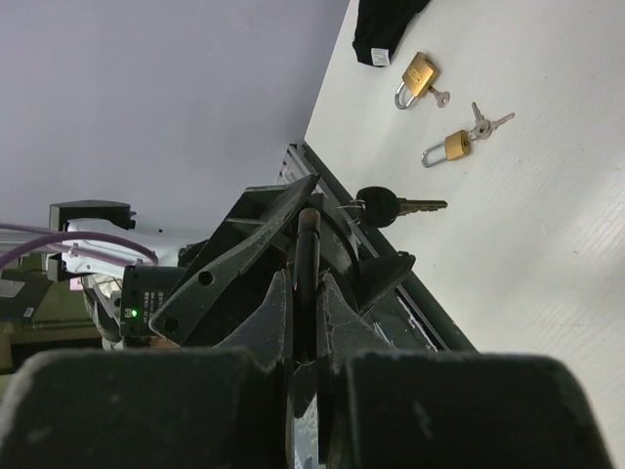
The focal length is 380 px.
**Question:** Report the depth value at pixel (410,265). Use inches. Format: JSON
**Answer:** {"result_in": 7.8}

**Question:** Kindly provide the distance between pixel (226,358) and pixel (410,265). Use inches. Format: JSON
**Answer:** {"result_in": 6.8}

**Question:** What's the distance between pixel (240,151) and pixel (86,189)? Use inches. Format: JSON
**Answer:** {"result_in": 12.7}

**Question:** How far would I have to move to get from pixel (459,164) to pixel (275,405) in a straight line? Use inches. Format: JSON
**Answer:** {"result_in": 17.9}

